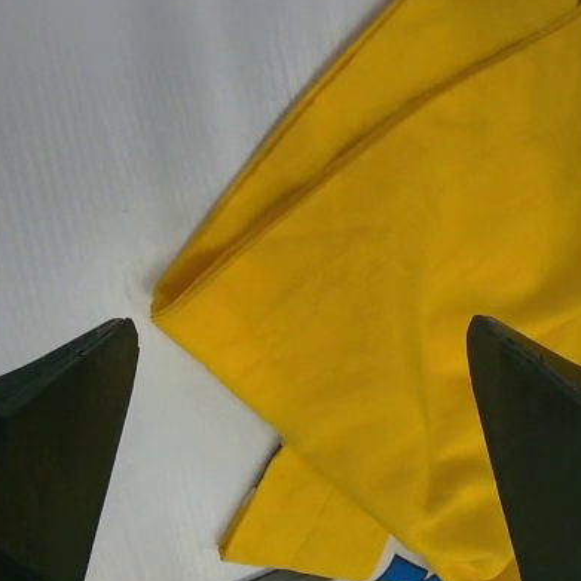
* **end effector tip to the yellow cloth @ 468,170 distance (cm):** 16.1
